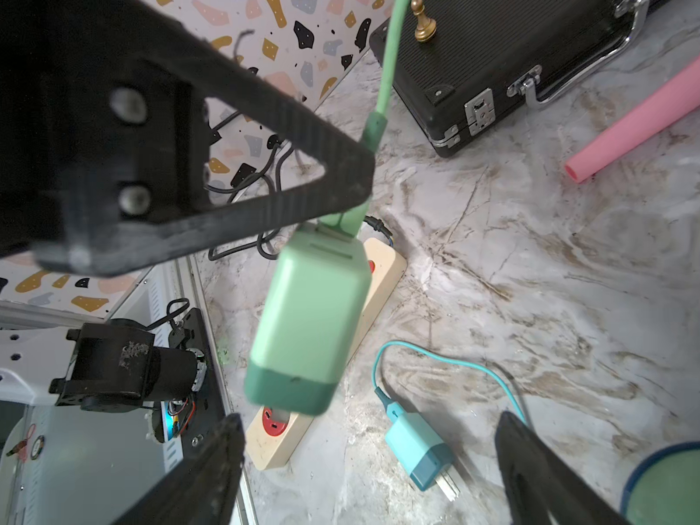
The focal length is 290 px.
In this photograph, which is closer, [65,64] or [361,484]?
[65,64]

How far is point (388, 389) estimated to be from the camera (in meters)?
0.282

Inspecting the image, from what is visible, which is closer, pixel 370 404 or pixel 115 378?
pixel 370 404

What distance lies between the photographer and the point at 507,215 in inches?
10.76

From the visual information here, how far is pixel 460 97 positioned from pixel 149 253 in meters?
0.292

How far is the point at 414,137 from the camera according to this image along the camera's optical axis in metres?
0.370

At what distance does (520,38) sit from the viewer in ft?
0.851

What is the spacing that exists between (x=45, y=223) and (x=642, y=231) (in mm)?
329

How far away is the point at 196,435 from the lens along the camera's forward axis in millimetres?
392

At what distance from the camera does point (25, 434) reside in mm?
682

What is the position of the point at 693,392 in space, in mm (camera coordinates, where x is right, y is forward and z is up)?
(220, 172, -77)

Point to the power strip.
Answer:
[379, 272]

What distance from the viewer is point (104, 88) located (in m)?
0.068

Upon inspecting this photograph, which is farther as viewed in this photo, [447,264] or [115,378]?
[115,378]

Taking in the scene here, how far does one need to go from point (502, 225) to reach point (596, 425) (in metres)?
0.162

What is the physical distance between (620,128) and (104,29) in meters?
0.318

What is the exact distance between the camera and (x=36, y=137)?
0.068 metres

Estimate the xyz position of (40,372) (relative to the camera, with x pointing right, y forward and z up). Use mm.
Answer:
(-290, 300, -97)
